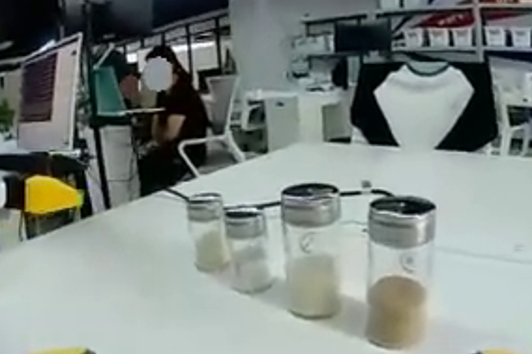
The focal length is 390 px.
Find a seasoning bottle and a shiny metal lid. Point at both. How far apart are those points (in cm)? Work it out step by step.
Seasoning bottle: pixel (310, 205), depth: about 33.7 cm
Shiny metal lid: pixel (401, 220), depth: about 28.0 cm
Gap across the image: about 6.5 cm
Depth gap = 33.7 - 28.0 = 5.7 cm
Total distance = sqrt(gap across the image^2 + depth gap^2) = sqrt(6.5^2 + 5.7^2) = 8.6 cm
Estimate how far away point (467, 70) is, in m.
1.083
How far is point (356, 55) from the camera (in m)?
3.867
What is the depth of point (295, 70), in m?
5.746
